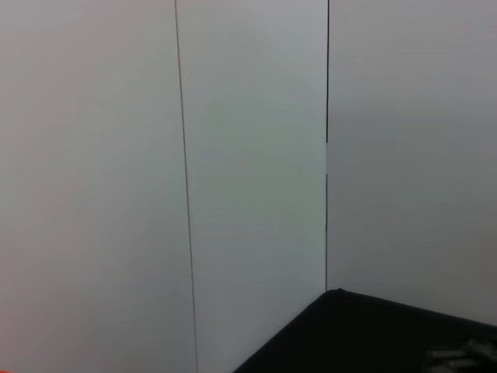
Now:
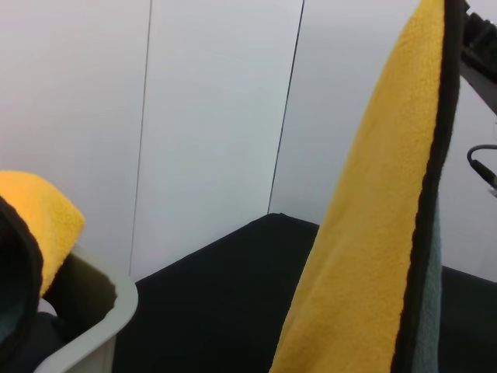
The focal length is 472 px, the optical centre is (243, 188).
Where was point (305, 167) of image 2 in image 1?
[355, 241]
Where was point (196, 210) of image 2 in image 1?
[253, 310]
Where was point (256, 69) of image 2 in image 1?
[291, 164]
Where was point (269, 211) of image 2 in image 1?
[327, 288]
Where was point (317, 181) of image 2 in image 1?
[369, 254]
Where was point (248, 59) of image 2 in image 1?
[281, 159]
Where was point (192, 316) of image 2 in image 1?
out of view
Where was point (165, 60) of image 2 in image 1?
[203, 189]
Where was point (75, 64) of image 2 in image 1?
[126, 223]
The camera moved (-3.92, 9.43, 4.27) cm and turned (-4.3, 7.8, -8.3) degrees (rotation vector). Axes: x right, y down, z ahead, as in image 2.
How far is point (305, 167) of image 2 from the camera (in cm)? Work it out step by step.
In image 1: (355, 241)
Lens distortion: small
Without the rotation = (355, 241) rotated by (4.3, -7.8, 8.3) degrees = (283, 215)
Disparity in y = 215 - 167 = 48 px
Pixels from centre = 215 - 188 = 27 px
Depth = (focal length * move down - pixels from centre * move ahead) / disparity = (472 * 9.43 - 27 * 4.27) / 48 = (4450.96 - 115.29) / 48 = 4335.67 / 48 = 90.3 cm
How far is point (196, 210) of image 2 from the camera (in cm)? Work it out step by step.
In image 1: (253, 310)
Lens distortion: small
Without the rotation = (253, 310) rotated by (4.3, -7.8, 8.3) degrees = (174, 269)
Disparity in y = 269 - 210 = 59 px
Pixels from centre = 269 - 188 = 81 px
Depth = (focal length * move down - pixels from centre * move ahead) / disparity = (472 * 9.43 - 81 * 4.27) / 59 = (4450.96 - 345.87) / 59 = 4105.09 / 59 = 69.6 cm
